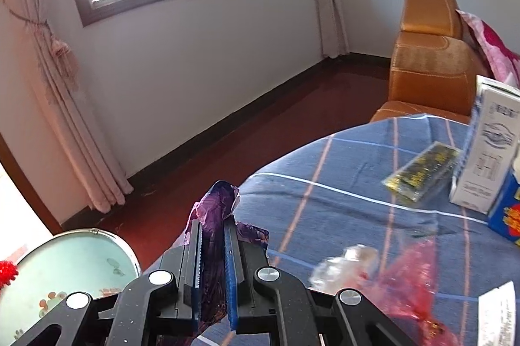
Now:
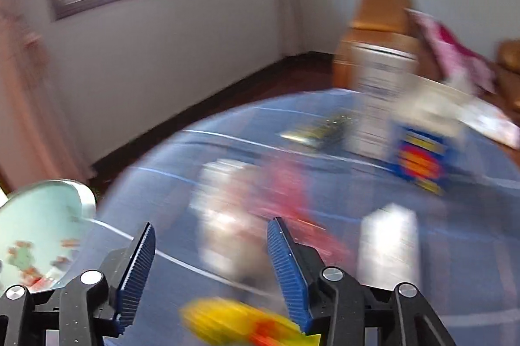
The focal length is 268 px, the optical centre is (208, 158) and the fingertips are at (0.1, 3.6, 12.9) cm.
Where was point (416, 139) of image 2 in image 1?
out of view
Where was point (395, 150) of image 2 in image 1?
[500, 206]
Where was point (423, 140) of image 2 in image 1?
out of view
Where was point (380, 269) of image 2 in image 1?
out of view
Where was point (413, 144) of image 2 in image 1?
[518, 201]
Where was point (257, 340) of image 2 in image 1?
out of view
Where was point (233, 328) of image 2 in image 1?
out of view
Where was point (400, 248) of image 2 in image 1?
[505, 334]
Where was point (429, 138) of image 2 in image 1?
out of view
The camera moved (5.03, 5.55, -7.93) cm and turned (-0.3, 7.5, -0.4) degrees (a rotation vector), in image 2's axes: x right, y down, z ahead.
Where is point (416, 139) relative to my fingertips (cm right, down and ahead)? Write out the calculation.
Same point in image 1: out of view, so can't triangulate
Depth ≈ 22.1 cm
Right of the camera ≈ 22.1 cm
Down from the camera ≈ -2.0 cm
From the fingertips = (right, down, depth) − fingertips = (22.1, -2.0, 22.1) − (0.1, 3.6, 12.9) = (22.0, -5.6, 9.2) cm
Between the fingers? no
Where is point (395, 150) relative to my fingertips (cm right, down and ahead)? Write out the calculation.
Same point in image 1: (500, 206)
Lens distortion: too large to triangulate
Depth ≈ 24.8 cm
Right of the camera ≈ 21.1 cm
Down from the camera ≈ -0.9 cm
From the fingertips = (right, down, depth) − fingertips = (21.1, -0.9, 24.8) − (0.1, 3.6, 12.9) = (21.0, -4.5, 11.9) cm
Between the fingers? no
